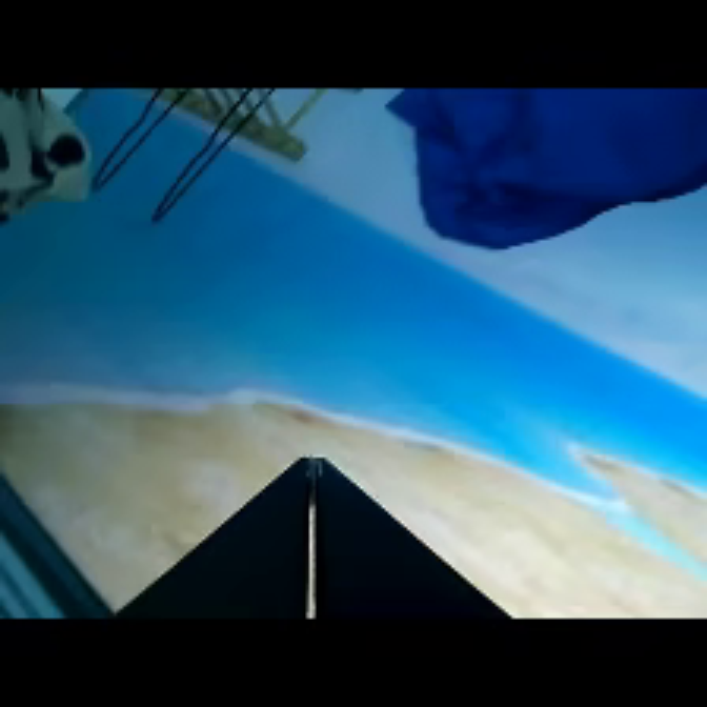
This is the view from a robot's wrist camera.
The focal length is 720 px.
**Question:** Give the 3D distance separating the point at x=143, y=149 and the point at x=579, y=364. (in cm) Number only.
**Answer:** 59.6

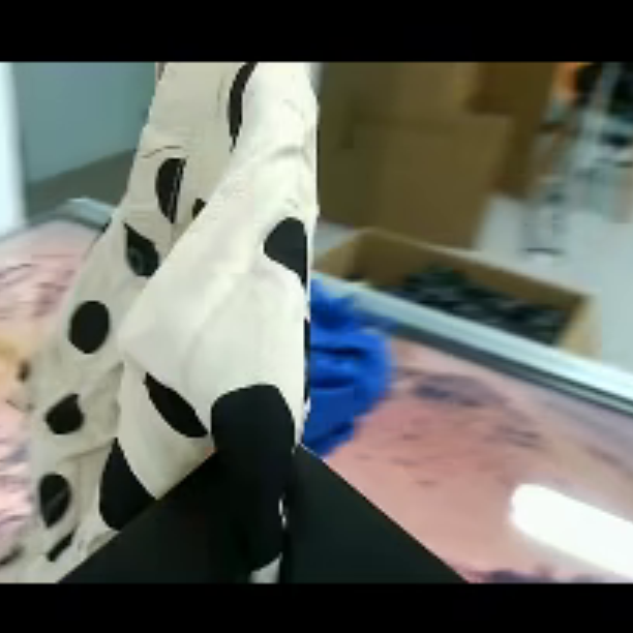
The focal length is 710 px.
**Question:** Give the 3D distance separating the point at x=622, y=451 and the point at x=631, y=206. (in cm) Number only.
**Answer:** 370.7

